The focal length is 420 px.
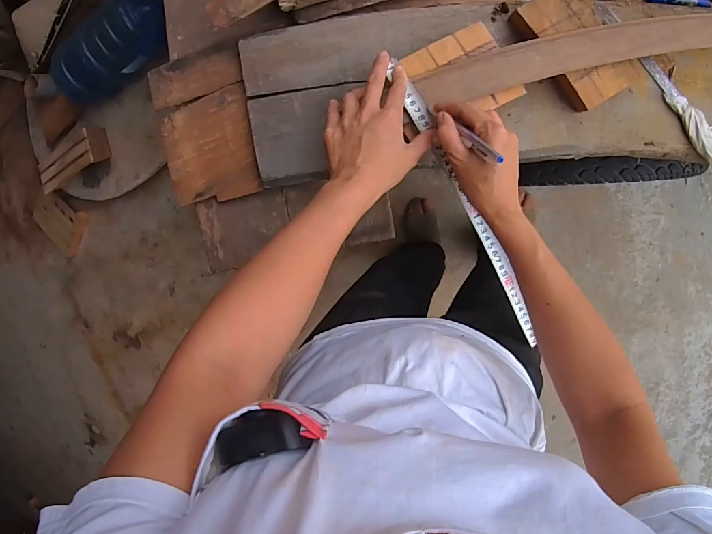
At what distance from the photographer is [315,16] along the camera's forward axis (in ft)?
1.621

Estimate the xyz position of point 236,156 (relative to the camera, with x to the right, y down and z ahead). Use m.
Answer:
(-0.169, -0.161, 0.572)

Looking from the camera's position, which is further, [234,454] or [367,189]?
[367,189]

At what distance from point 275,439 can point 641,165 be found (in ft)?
2.179

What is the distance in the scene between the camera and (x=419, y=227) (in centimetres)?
116.4

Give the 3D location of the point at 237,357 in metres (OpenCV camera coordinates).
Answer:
(-0.080, 0.059, 0.268)

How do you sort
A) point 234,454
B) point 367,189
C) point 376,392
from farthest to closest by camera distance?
point 367,189, point 376,392, point 234,454

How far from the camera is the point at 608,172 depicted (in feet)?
1.875

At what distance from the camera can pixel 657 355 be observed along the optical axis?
1.120 m

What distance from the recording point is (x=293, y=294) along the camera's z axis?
0.314m

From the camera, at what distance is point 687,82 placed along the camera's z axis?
414 mm

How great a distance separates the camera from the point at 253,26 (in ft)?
1.751

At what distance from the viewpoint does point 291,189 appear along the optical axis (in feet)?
1.948

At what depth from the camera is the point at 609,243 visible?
1.088 meters

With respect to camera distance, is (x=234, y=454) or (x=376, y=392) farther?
(x=376, y=392)

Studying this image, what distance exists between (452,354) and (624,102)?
1.375ft

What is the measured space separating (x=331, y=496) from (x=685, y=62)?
0.671 m

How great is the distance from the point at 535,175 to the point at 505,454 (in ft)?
1.869

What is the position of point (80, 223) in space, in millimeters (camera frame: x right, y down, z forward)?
(-1080, -209, 1393)

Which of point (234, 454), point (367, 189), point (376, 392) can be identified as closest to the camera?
point (234, 454)

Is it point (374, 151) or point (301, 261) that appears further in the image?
point (374, 151)

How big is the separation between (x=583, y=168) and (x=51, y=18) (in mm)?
1527

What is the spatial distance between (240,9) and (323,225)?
34.5 centimetres
